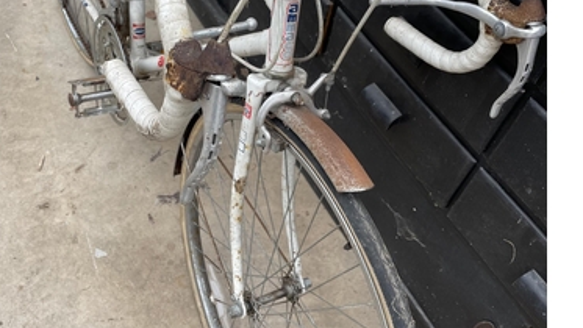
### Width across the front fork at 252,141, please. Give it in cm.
12.9

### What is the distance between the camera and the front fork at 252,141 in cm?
112.8

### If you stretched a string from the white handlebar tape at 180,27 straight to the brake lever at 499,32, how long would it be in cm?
35.3

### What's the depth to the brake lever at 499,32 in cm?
101.0

